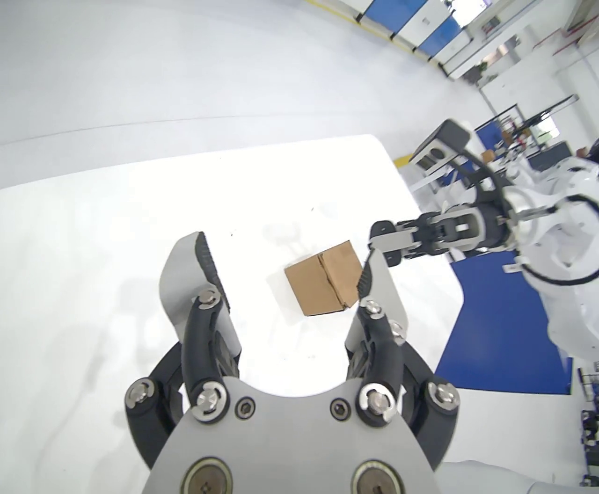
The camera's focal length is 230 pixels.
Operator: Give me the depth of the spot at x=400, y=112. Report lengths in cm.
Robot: Approximately 308.1 centimeters.
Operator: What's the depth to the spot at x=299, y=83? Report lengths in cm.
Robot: I'd say 191.6 centimeters.
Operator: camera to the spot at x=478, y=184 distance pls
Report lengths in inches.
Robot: 10.3 inches from the camera.
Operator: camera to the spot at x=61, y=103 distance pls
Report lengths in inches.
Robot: It's roughly 34.3 inches from the lens.
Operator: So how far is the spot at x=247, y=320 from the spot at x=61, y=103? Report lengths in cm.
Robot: I get 132.6 centimeters.
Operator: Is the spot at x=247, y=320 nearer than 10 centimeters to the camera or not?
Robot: No
